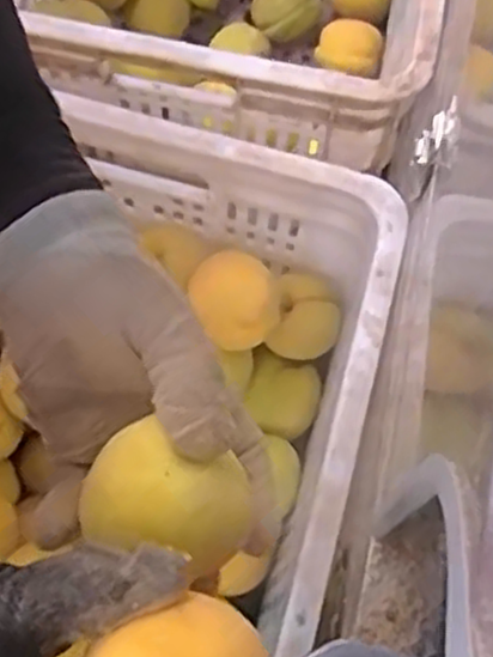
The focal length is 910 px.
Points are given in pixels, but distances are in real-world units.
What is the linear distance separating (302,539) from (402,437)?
0.08 meters

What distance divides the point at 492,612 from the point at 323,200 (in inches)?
15.10

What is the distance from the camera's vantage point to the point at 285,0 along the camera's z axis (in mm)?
873

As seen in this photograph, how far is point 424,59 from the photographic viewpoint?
0.60 metres

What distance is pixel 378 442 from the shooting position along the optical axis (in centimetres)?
52.2

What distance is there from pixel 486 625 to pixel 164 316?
0.553 ft

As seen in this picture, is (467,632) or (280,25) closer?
(467,632)

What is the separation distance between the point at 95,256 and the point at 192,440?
0.09m

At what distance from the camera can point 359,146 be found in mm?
665

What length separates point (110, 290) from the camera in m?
0.35

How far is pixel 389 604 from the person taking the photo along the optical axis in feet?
1.36

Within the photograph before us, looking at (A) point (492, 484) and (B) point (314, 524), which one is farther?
(B) point (314, 524)

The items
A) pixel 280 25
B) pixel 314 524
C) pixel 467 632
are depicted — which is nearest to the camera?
pixel 467 632

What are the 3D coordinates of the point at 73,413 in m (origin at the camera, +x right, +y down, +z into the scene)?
(-0.070, 0.034, 0.370)

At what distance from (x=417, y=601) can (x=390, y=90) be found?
330mm

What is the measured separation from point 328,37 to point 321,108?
283mm

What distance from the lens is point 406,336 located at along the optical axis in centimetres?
51.4

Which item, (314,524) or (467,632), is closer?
(467,632)

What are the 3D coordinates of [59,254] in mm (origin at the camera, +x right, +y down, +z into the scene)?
(-76, -30, 366)

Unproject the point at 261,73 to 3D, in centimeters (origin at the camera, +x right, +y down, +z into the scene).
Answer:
(1.0, -17.1, 59.8)

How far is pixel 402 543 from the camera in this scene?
16.69 inches

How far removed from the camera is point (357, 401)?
1.679 ft

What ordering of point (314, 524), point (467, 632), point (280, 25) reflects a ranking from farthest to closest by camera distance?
point (280, 25)
point (314, 524)
point (467, 632)
